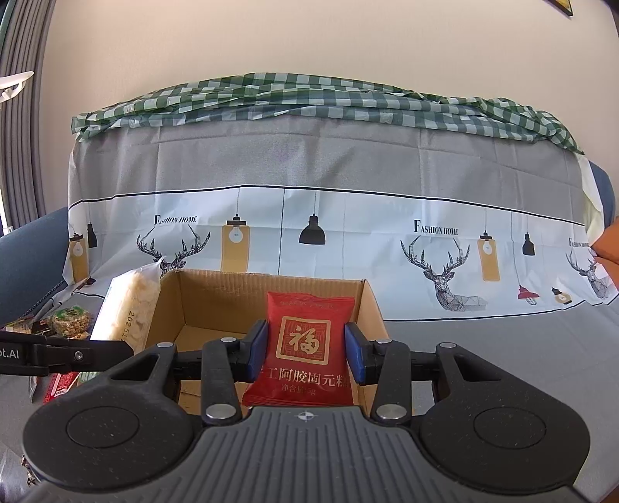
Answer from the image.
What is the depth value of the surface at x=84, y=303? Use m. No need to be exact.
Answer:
0.48
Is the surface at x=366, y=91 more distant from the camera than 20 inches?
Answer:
Yes.
